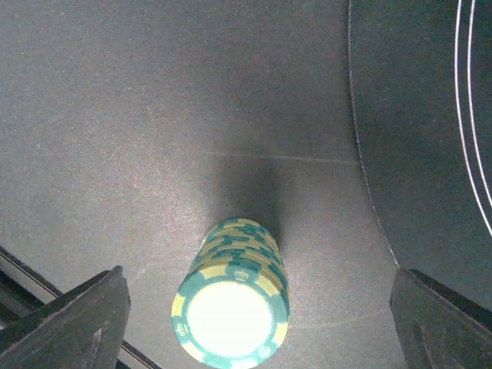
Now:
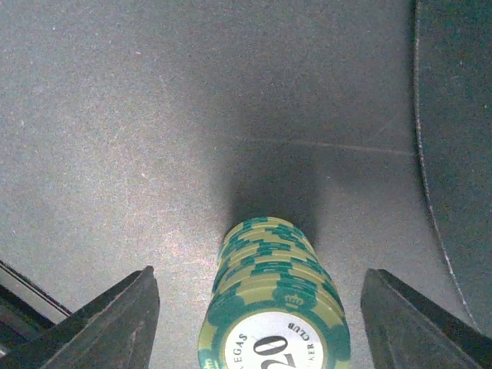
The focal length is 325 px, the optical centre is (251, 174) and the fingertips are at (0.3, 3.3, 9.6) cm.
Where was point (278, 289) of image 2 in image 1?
[229, 266]
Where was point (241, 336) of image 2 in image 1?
[201, 302]
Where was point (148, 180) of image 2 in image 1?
[139, 190]
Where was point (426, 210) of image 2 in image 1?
[370, 210]
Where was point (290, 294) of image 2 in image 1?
[238, 270]
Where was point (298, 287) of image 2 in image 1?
[245, 265]
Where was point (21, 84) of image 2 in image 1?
[37, 115]
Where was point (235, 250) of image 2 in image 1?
[206, 243]
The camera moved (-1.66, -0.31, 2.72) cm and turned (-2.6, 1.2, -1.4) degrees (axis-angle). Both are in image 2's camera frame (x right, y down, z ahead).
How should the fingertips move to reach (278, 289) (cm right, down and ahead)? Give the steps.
Same point in image 1: (229, 266)
Lens distortion: small
Without the rotation = (229, 266) rotated by (2.6, -1.2, 1.4) degrees = (220, 250)
Disparity in x = 220 - 278 = -58 px
Pixels from centre = 220 - 251 = -31 px
Depth = (focal length * move right - pixels from centre * move ahead) / disparity = (325 * (-1.66) - (-31) * 2.72) / (-58) = (-539.5 - (-84.32)) / (-58) = -455.18 / (-58) = 7.8 cm
Right of the camera = (x - centre x) * depth / focal length = (278 - 251) * 7.8 / 325 = 0.6 cm
Down from the camera = (y - centre y) * depth / focal length = (289 - 174) * 7.8 / 325 = 2.8 cm
Offset = (right, down, depth) - fingertips = (0.6, 2.8, 7.8) - (0.3, 3.3, 9.6) = (0.3, -0.5, -1.8) cm
Between the fingers? maybe
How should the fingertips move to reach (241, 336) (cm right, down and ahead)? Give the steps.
Same point in image 1: (201, 302)
Lens distortion: small
Without the rotation = (201, 302) rotated by (2.6, -1.2, 1.4) degrees = (192, 284)
Disparity in y = 284 - 336 = -52 px
Pixels from centre = 284 - 174 = 110 px
Depth = (focal length * move down - pixels from centre * move ahead) / disparity = (325 * (-0.31) - 110 * 2.72) / (-52) = (-100.75 - 299.2) / (-52) = -399.95 / (-52) = 7.7 cm
Right of the camera = (x - centre x) * depth / focal length = (241 - 251) * 7.7 / 325 = -0.2 cm
Down from the camera = (y - centre y) * depth / focal length = (336 - 174) * 7.7 / 325 = 3.8 cm
Offset = (right, down, depth) - fingertips = (-0.2, 3.8, 7.7) - (0.3, 3.3, 9.6) = (-0.5, 0.5, -1.9) cm
Between the fingers? yes
